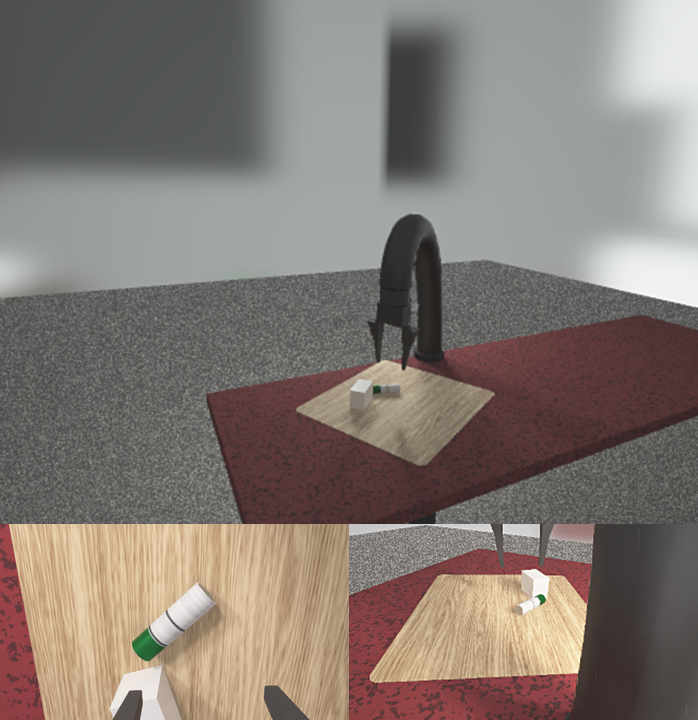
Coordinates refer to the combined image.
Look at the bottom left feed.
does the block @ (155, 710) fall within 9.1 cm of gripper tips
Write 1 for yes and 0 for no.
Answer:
1
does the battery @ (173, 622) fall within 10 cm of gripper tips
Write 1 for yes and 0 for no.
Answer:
1
